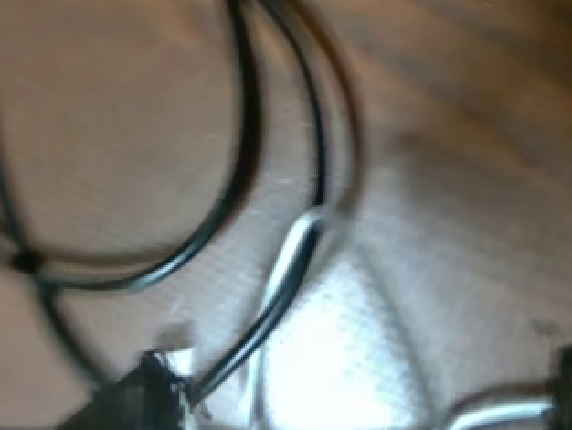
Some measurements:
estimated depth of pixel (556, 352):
146 mm
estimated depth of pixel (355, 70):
151 mm
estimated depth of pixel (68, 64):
181 mm
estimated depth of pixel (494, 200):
145 mm
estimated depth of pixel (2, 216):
201 mm
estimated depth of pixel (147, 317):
188 mm
